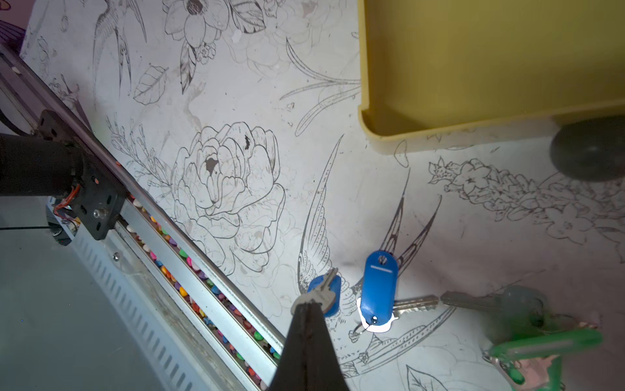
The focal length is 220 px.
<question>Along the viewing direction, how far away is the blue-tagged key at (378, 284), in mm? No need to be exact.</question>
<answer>153 millimetres</answer>
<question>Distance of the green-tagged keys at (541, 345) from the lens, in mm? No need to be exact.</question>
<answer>114 millimetres</answer>
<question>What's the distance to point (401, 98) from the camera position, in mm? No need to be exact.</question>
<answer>152 millimetres</answer>
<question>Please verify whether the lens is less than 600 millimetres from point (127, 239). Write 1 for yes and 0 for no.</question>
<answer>1</answer>
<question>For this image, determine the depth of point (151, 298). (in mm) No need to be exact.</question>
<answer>236 millimetres</answer>
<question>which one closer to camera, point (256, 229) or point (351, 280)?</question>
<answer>Point (351, 280)</answer>
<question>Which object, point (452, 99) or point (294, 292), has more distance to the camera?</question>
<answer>Point (294, 292)</answer>
